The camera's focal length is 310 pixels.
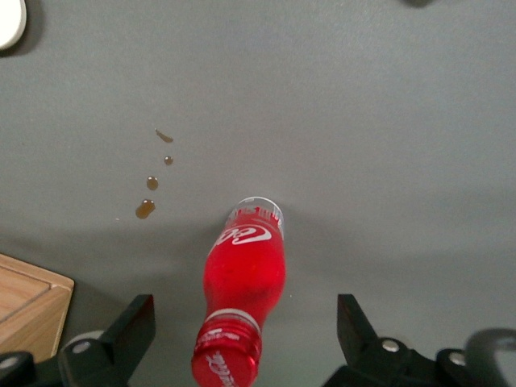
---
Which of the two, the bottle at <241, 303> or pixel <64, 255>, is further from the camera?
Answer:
Pixel <64, 255>
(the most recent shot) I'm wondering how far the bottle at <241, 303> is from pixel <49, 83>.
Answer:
Around 27.2 centimetres
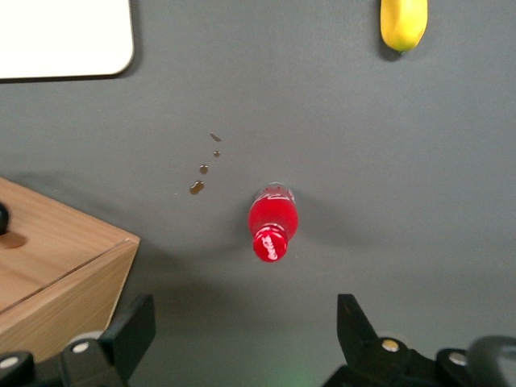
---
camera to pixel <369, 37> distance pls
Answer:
Around 38.8 centimetres
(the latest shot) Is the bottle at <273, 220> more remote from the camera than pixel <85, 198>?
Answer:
No
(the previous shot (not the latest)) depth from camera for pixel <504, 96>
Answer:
Around 27.2 centimetres
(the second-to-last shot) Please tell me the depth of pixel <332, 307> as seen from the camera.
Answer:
Around 32.3 centimetres
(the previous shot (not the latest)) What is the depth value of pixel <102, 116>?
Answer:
Around 28.5 centimetres
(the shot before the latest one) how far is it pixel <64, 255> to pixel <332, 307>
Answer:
Around 28.2 centimetres
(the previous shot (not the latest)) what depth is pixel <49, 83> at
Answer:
Around 27.9 centimetres
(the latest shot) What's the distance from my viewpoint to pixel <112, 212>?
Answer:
Around 44.1 centimetres
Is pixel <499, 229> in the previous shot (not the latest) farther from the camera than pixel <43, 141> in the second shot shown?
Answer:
No
